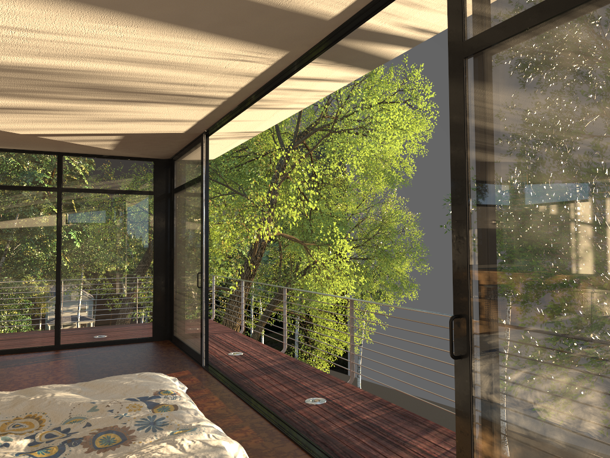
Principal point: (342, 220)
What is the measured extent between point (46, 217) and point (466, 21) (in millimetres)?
6230

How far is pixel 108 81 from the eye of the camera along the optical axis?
10.9 feet

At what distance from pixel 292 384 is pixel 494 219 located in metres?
3.42

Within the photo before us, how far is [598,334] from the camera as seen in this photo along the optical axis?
1515 millimetres

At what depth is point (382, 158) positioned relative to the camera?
15936mm

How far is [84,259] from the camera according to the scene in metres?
6.77

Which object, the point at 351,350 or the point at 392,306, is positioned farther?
the point at 351,350

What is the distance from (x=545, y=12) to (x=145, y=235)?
643 cm

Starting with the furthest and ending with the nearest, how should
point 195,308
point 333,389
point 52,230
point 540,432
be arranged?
point 52,230
point 195,308
point 333,389
point 540,432

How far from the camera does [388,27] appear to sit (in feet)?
10.2

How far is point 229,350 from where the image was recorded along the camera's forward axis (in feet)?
20.9

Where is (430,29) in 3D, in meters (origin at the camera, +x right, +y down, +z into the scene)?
(0.56, -1.19, 3.28)

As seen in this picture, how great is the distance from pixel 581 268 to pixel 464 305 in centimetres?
53

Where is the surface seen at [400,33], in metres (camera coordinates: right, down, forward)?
(0.36, -1.16, 3.26)

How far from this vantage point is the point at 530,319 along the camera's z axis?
5.68 feet

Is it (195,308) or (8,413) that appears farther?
(195,308)

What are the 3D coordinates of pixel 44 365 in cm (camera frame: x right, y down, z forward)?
(-324, 157, 572)

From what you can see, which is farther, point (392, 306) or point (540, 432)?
point (392, 306)

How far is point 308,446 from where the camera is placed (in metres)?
3.29

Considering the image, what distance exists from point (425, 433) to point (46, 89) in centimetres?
330

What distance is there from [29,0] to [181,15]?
620 millimetres

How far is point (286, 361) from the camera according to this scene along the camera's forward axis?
5752mm

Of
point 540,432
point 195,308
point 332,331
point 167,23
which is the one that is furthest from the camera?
point 332,331
